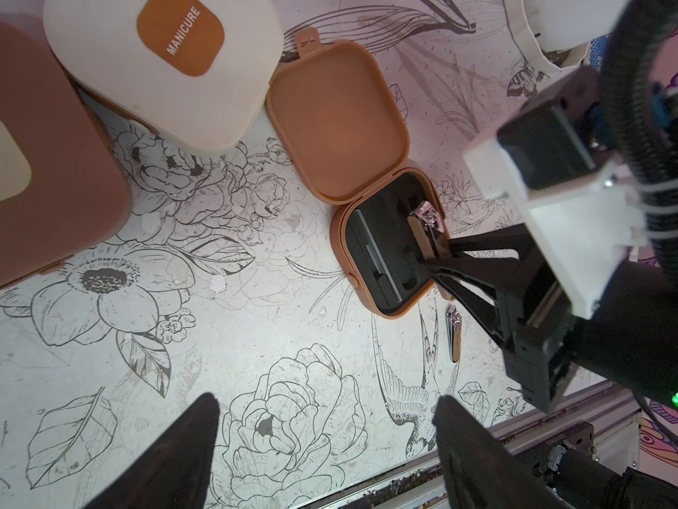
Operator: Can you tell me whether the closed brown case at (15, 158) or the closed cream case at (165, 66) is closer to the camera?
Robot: the closed brown case
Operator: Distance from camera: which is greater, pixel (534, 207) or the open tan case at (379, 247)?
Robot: the open tan case at (379, 247)
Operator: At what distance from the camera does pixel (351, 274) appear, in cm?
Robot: 23.9 cm
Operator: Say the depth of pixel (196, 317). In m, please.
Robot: 0.199 m
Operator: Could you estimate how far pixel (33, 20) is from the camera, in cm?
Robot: 14.9 cm
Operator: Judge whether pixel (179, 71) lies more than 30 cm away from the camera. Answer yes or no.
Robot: no
